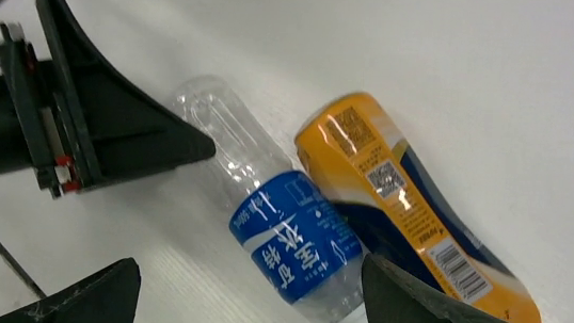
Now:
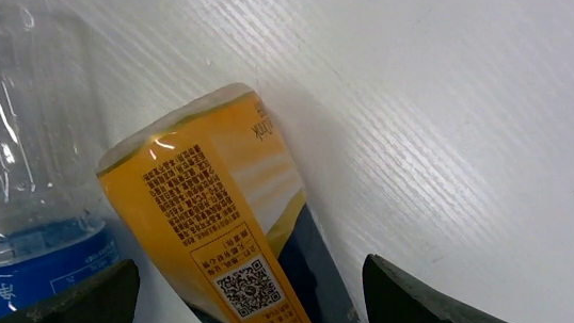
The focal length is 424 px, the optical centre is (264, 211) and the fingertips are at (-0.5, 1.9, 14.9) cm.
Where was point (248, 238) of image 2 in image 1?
[382, 149]
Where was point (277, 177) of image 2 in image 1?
[392, 127]
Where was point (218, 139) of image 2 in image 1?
[359, 104]
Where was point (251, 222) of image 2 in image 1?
[382, 142]
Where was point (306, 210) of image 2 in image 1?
[410, 147]
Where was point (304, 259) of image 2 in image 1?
[415, 167]
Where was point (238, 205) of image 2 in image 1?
[374, 133]
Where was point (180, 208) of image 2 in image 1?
[345, 137]
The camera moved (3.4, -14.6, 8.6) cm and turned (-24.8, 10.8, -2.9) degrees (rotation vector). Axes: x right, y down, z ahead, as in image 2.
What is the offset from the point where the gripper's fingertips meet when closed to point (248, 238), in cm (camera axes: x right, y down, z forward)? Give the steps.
In image 1: (382, 149)
Lens distortion: small
Without the rotation = (382, 149) rotated by (24.8, -10.8, 2.9) degrees = (319, -54)
Shift in y = -54 − 238 = -292 px
Pixels from centre = -54 − 211 = -265 px
Depth = (focal length × move down − pixels from centre × move ahead) ÷ shift = (424 × (-14.6) − (-265) × 8.6) ÷ (-292) = (-6190.4 − (-2279)) ÷ (-292) = -3911.4 ÷ (-292) = 13.4 cm
Right of the camera = (x − centre x) × depth ÷ focal length = (248 − 264) × 13.4 ÷ 424 = -0.5 cm
Down from the camera = (y − centre y) × depth ÷ focal length = (238 − 211) × 13.4 ÷ 424 = 0.9 cm
From the fingertips = (right, down, depth) − fingertips = (-0.5, 0.9, 13.4) − (-0.5, 1.9, 14.9) = (0.0, -1.0, -1.5) cm
Between the fingers? no
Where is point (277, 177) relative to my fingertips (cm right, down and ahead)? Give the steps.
In image 1: (392, 127)
Lens distortion: small
Without the rotation = (392, 127) rotated by (24.8, -10.8, 2.9) degrees = (334, -82)
Shift in y = -82 − 177 = -259 px
Pixels from centre = -82 − 211 = -293 px
Depth = (focal length × move down − pixels from centre × move ahead) ÷ shift = (424 × (-14.6) − (-293) × 8.6) ÷ (-259) = (-6190.4 − (-2519.8)) ÷ (-259) = -3670.6 ÷ (-259) = 14.2 cm
Right of the camera = (x − centre x) × depth ÷ focal length = (277 − 264) × 14.2 ÷ 424 = 0.4 cm
Down from the camera = (y − centre y) × depth ÷ focal length = (177 − 211) × 14.2 ÷ 424 = -1.1 cm
From the fingertips = (right, down, depth) − fingertips = (0.4, -1.1, 14.2) − (-0.5, 1.9, 14.9) = (0.9, -3.0, -0.7) cm
Between the fingers? no
